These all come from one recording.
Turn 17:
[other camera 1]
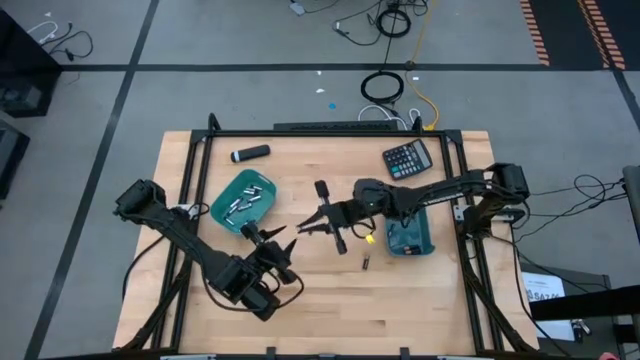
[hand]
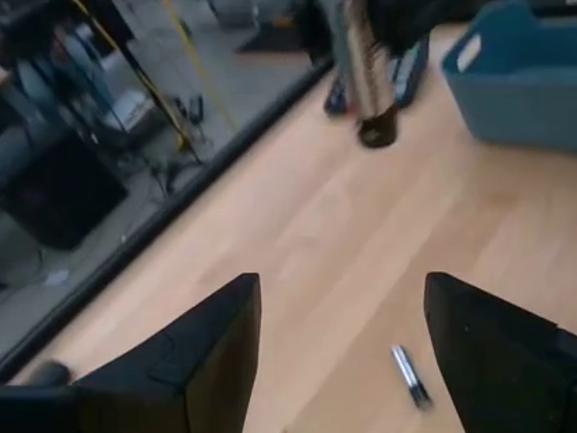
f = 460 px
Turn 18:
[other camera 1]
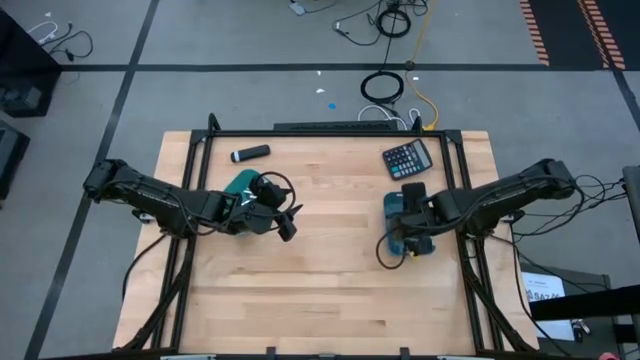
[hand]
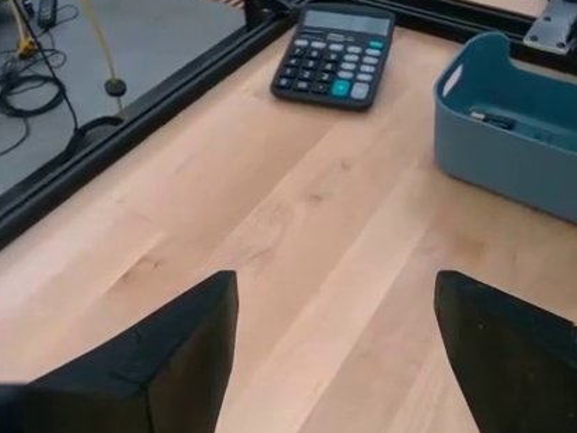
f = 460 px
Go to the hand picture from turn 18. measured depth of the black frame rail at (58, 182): 43.1 centimetres
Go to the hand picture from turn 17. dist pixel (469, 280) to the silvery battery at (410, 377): 8.7 centimetres
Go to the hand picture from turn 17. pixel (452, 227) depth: 37.6 centimetres
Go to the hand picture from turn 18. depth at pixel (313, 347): 32.5 centimetres
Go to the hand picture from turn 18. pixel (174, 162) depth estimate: 46.2 centimetres
